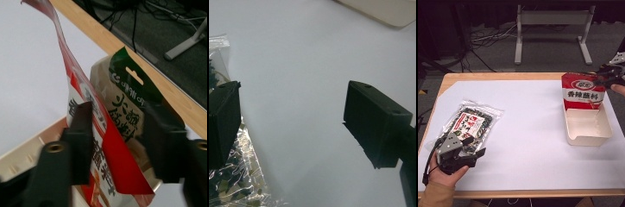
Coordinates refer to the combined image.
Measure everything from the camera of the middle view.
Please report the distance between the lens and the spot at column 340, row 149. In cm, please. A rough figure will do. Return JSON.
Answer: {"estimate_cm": 19}
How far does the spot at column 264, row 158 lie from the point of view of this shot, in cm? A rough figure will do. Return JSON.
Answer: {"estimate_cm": 17}
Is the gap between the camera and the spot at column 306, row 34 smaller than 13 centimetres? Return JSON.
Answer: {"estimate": false}
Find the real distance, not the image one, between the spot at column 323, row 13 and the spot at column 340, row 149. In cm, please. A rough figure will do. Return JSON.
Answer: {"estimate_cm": 28}
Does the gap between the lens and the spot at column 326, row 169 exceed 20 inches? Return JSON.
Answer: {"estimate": false}
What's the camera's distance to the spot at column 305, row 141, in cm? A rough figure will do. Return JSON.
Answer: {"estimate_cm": 19}
